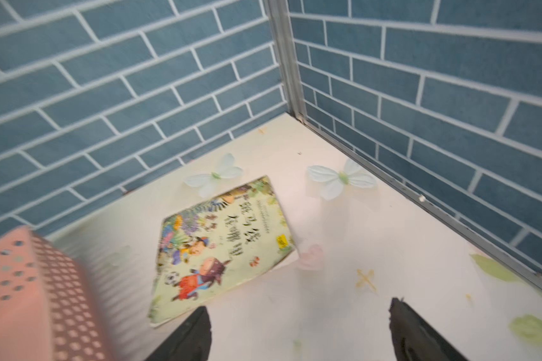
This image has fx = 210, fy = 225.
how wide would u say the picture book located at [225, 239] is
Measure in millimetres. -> Looks like 192 mm.
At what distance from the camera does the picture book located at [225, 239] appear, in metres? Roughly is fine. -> It's 0.31 m away.
